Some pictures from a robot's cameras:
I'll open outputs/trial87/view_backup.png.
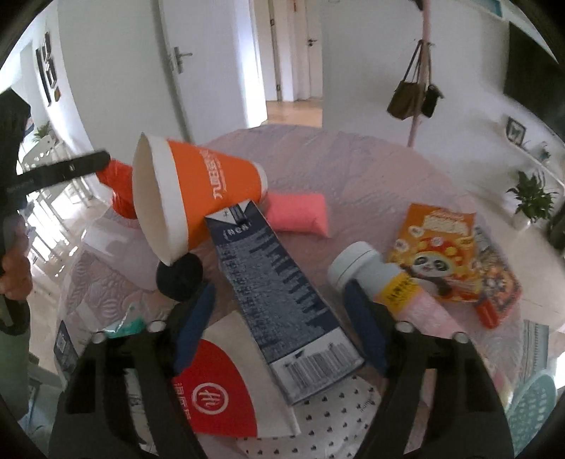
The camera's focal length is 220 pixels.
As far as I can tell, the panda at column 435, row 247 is 150 millimeters from the camera.
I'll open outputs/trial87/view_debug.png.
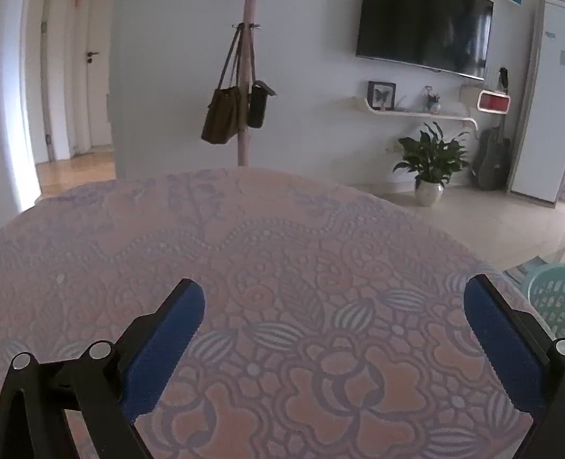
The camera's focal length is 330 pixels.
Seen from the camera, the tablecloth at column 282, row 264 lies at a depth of 273 millimeters.
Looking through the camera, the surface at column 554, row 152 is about 1832 millimeters away.
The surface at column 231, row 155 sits 1723 millimeters from the camera.
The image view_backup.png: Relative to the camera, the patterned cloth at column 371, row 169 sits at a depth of 256 millimeters.
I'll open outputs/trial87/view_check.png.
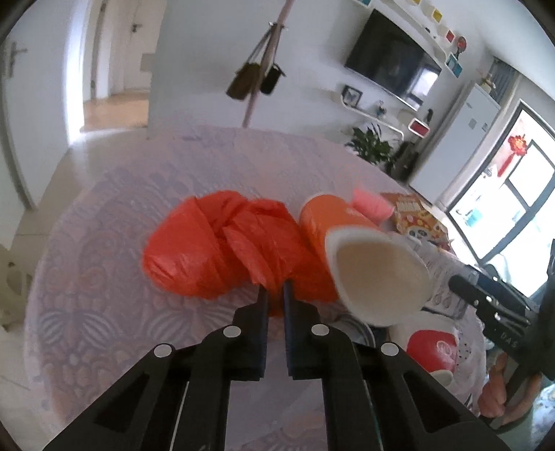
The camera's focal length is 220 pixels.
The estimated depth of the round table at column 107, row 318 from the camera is 110 millimeters.
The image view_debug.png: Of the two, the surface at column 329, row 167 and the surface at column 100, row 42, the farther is the surface at column 100, row 42.
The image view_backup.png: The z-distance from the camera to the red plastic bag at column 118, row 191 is 141 millimeters.
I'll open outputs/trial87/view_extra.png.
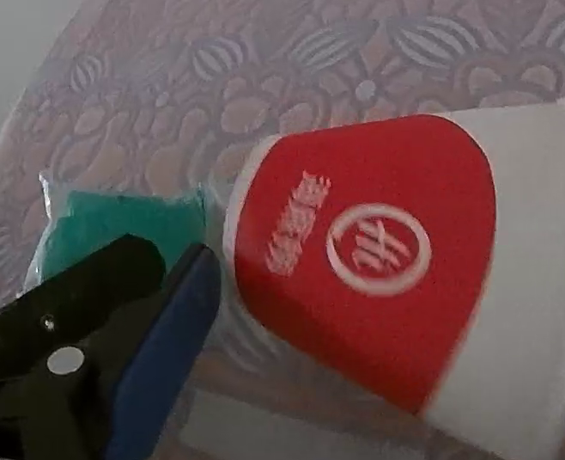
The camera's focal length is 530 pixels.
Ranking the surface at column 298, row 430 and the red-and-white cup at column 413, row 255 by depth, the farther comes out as the surface at column 298, row 430.
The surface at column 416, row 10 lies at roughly 180 millimeters from the camera.
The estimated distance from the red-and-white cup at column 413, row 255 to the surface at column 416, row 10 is 118 millimeters.
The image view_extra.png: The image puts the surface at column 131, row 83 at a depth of 248 millimeters.
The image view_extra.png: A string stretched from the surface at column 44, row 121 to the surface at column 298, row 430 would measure 222 millimeters.
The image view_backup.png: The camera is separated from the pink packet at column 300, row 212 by 195 millimeters.
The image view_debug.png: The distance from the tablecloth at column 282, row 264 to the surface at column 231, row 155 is 1536 millimeters.
